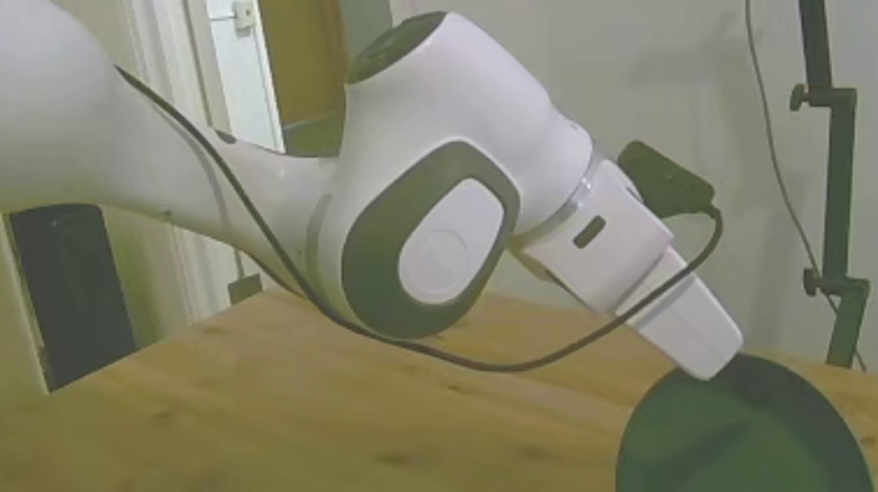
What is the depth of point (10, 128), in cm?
37.8
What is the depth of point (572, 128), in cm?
54.3
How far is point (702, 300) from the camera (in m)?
0.507
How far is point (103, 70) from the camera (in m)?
0.429
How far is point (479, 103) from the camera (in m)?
0.494
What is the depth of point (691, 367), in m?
0.515
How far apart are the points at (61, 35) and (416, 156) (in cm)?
18.0
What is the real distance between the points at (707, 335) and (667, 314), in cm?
2.8
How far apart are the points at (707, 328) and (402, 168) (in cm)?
19.3
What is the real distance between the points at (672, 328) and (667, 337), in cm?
0.6
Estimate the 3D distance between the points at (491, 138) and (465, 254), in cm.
6.6
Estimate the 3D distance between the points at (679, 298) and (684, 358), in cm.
3.6
